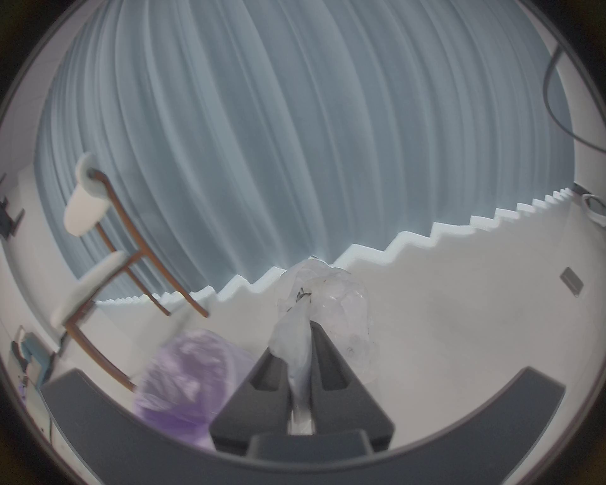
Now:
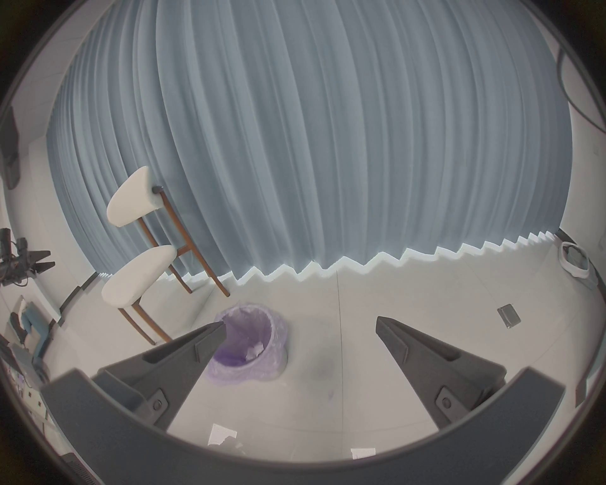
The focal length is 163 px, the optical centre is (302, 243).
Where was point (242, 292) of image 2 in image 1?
[225, 309]
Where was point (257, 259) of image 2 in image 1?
[237, 263]
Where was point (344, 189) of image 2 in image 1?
[341, 142]
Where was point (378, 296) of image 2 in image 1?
[417, 292]
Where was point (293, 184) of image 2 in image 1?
[267, 146]
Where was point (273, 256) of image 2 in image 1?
[259, 256]
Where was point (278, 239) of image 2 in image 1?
[262, 232]
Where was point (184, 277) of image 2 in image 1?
[161, 297]
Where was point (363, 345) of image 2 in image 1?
[411, 376]
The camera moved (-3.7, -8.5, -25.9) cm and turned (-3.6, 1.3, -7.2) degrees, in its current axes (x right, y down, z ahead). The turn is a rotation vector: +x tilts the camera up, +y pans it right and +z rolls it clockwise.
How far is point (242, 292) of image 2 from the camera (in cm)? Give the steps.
In image 1: (225, 309)
Lens distortion: too large to triangulate
Estimated depth ≈ 90.9 cm
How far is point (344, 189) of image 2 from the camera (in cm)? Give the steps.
In image 1: (341, 142)
Lens distortion: too large to triangulate
Estimated depth ≈ 69.0 cm
